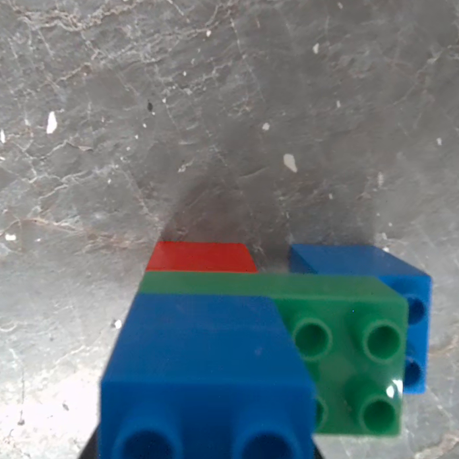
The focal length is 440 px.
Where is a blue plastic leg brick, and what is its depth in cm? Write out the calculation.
Position in the image: (209, 396)
Edge pixels: (99, 436), (312, 441)
Span in the image = sqrt((312 - 99)^2 + (441 - 436)^2) = 213 px
Real span: about 3.0 cm
Depth = focal length * real span / span in the image = 440 * 3.0 / 213 = 6.2 cm
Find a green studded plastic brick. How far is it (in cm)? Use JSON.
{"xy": [345, 319], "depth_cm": 10.5}
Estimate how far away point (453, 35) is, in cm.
15.8
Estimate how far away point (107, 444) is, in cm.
6.3
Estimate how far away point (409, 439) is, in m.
0.168
